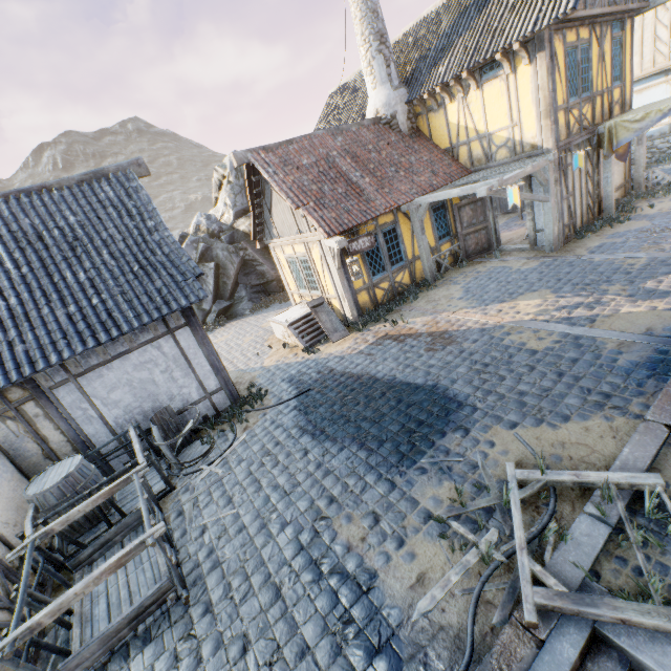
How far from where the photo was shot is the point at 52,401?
6504 millimetres

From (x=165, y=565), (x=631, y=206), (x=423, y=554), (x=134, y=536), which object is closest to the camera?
(x=423, y=554)

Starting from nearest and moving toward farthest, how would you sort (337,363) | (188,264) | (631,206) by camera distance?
(188,264) → (337,363) → (631,206)

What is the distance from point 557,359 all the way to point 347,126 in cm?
1012

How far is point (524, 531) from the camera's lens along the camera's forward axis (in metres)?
3.80

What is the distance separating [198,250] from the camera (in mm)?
16953

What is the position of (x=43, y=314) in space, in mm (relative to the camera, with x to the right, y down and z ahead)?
(-5297, -390, 6086)

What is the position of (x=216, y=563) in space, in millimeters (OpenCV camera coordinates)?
(-1676, 3213, 4727)

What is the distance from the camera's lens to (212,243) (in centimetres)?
1717

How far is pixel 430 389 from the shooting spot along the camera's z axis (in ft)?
21.7

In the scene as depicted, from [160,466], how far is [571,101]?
14.6 m

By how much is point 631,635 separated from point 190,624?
456 centimetres

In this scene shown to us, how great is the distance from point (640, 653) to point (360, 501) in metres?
3.01

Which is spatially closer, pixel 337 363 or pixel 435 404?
pixel 435 404

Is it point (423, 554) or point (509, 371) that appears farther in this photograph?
point (509, 371)

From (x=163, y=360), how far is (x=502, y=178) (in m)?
9.30

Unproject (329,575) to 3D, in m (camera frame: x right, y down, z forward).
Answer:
(-0.07, 2.91, 4.07)

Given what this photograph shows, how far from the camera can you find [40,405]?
6438 millimetres

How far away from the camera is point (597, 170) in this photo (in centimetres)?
1148

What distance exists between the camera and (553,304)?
26.1 feet

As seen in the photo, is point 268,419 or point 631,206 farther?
point 631,206

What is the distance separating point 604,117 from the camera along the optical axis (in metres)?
11.1

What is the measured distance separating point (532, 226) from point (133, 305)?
11862mm
